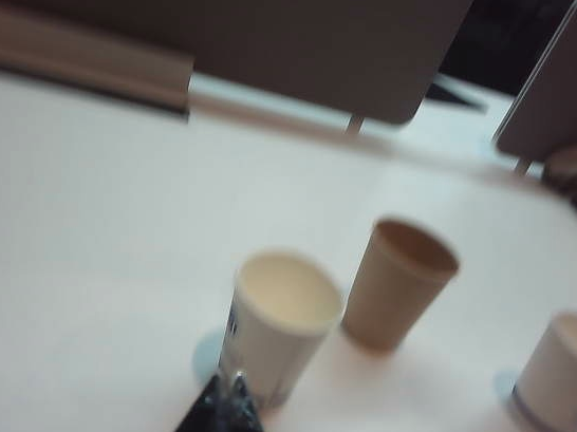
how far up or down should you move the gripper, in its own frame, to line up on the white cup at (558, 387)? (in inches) 8.5 in down
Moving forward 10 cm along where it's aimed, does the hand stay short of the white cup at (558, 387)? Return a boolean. true
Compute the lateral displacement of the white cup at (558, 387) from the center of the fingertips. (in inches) 8.7 in right
